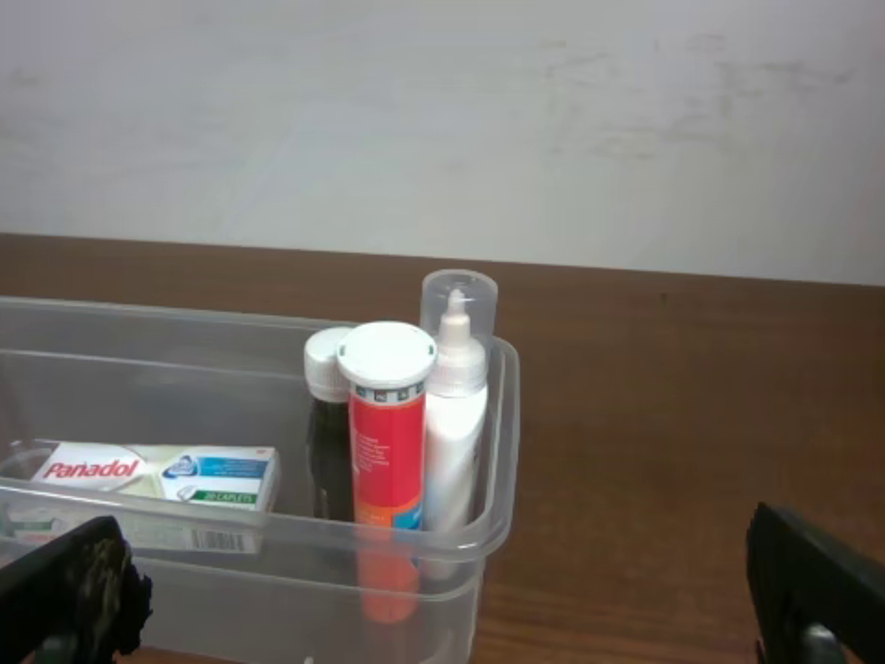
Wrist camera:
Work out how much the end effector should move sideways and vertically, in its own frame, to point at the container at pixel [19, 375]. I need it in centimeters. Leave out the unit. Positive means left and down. [+23.5, +9.9]
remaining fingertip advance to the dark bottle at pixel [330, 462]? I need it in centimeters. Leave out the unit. 13.8
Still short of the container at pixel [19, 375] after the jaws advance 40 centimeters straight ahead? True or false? false
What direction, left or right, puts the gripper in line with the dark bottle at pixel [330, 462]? left
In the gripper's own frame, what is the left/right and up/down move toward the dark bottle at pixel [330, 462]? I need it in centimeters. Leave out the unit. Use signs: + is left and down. [+3.6, +8.7]
